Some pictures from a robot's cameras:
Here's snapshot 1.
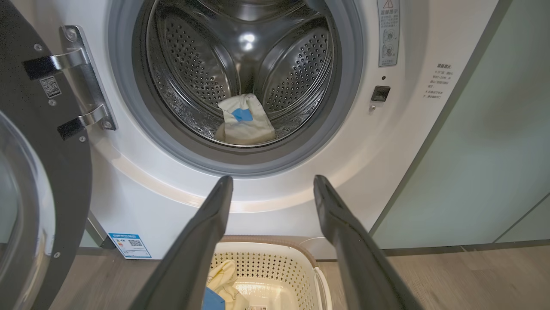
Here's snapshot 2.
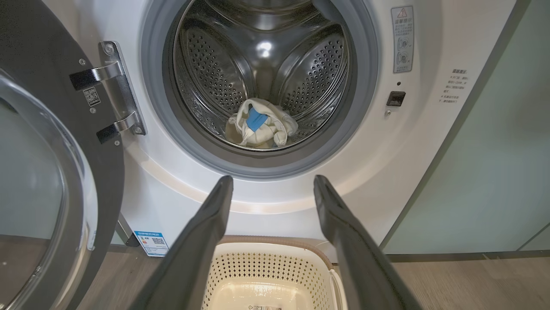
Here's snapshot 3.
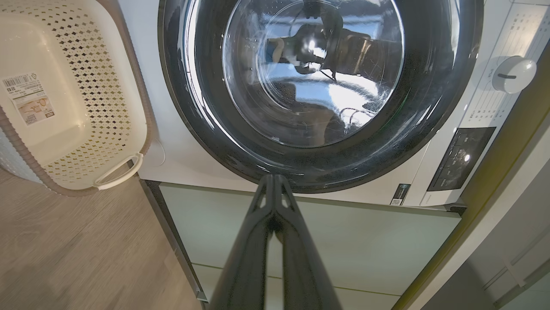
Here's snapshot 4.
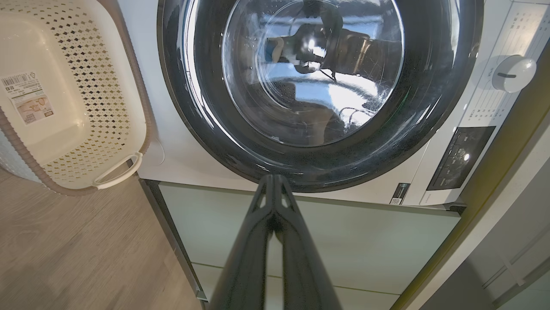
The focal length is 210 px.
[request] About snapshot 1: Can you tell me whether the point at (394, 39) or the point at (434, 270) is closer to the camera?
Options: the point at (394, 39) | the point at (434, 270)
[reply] the point at (394, 39)
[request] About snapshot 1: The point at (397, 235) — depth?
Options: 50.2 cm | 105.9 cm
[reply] 50.2 cm
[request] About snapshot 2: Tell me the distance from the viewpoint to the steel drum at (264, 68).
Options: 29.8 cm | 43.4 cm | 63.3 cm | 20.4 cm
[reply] 63.3 cm
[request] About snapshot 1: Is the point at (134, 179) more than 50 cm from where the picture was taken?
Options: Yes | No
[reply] No
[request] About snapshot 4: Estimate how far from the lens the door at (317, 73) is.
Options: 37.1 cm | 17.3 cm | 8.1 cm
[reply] 37.1 cm
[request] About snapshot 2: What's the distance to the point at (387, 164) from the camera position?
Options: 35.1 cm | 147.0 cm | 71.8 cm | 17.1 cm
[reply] 35.1 cm
